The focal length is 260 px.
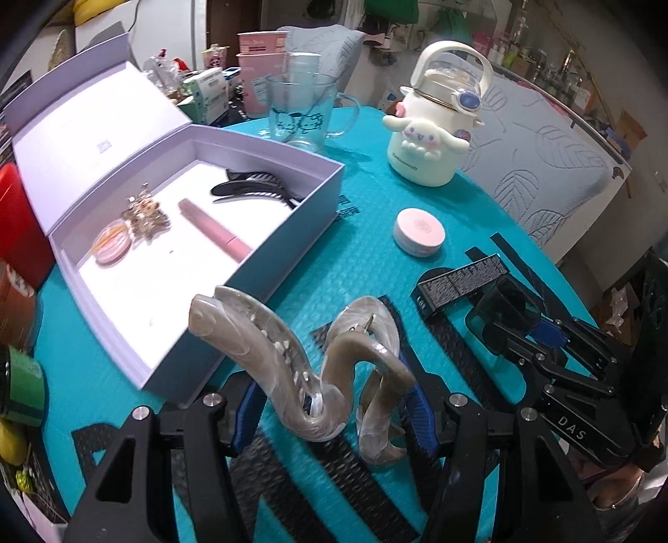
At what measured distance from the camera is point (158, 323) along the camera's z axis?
0.165m

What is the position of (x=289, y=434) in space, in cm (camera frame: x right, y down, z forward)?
(-2.8, 9.7, 14.1)

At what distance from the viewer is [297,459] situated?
13.3 centimetres

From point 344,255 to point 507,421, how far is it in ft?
0.600

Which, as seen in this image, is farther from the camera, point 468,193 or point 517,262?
point 468,193

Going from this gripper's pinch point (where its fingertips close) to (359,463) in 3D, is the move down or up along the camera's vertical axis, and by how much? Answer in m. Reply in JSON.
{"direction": "down", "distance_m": 0.082}

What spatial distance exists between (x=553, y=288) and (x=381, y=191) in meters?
0.256

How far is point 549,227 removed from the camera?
0.322 m

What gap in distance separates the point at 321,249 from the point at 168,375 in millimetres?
160

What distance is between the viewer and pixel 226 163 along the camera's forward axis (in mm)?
268

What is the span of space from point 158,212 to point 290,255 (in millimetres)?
147

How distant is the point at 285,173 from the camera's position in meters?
0.242

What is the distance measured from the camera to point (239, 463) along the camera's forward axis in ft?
0.411

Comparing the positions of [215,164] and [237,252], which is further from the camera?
[215,164]

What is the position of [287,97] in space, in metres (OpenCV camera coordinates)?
(-0.049, -0.201, 0.222)

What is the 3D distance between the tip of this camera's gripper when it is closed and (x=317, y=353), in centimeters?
4.7

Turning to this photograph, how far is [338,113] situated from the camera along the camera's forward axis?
1.334 ft

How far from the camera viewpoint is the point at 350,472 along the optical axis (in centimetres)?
13.1

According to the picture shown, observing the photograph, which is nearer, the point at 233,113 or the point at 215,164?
the point at 215,164

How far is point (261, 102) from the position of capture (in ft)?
1.201

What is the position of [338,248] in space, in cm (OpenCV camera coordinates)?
(0.5, -3.0, 22.8)

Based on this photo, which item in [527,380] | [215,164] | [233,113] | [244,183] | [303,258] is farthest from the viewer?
[233,113]

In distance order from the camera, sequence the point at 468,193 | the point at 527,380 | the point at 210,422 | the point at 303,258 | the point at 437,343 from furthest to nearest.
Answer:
the point at 468,193
the point at 303,258
the point at 437,343
the point at 527,380
the point at 210,422

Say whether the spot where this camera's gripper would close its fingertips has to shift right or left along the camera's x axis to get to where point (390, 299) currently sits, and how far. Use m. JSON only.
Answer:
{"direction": "right", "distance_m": 0.047}

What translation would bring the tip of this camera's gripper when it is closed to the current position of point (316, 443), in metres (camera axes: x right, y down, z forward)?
(-0.010, 0.068, 0.009)

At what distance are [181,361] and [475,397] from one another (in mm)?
206

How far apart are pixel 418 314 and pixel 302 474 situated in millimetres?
149
